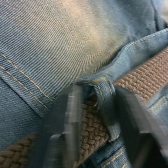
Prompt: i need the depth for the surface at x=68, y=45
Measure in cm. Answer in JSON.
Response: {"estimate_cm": 11.3}

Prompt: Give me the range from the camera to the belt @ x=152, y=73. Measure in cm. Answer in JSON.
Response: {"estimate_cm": 12.1}

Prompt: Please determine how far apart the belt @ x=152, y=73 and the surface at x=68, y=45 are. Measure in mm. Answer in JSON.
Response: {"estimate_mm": 78}

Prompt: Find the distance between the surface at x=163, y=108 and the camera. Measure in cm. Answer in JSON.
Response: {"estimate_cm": 14.8}

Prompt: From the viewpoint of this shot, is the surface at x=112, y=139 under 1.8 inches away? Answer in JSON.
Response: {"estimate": false}

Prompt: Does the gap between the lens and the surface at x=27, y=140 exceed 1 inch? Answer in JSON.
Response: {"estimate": true}

